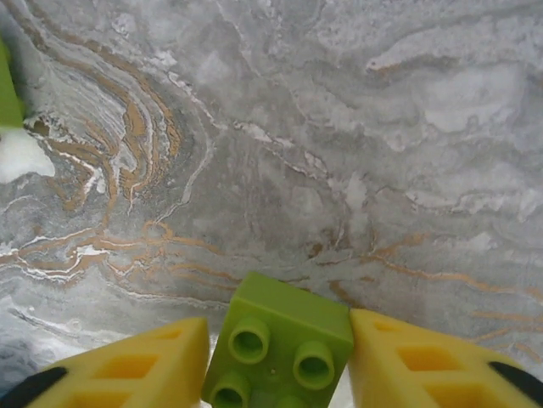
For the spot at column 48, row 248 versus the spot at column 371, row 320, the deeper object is the spot at column 48, row 248.
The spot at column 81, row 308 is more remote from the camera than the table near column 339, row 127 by 20 mm.
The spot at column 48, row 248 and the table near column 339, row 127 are 100 mm apart.
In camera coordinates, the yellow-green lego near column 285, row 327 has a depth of 79 mm.
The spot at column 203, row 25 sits 91 mm from the camera.
